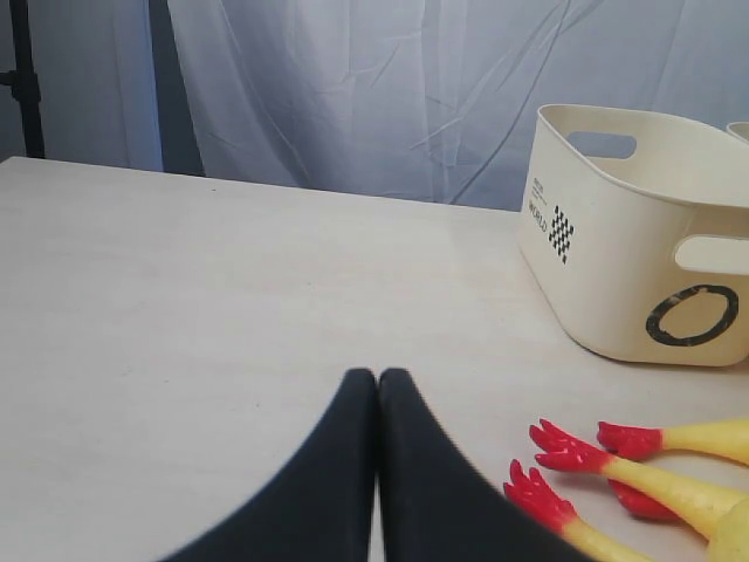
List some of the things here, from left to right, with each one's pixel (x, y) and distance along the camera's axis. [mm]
beige plastic basket: [644, 255], 406 mm
yellow and red toy: [720, 513], 290 mm

